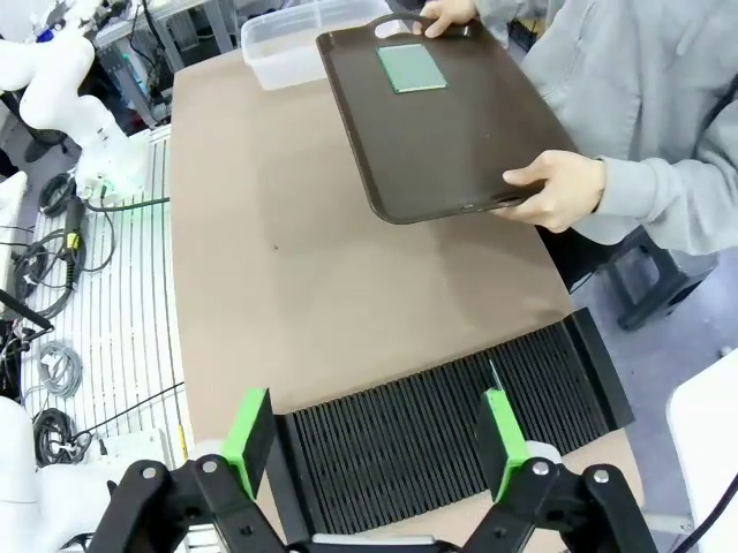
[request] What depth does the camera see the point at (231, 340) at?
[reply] 59.6 centimetres
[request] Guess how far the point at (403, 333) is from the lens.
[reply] 58.4 centimetres
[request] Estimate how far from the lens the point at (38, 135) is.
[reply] 212.8 centimetres
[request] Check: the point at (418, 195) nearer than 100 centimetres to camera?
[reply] yes
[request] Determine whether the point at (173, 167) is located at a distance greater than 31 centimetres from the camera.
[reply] yes
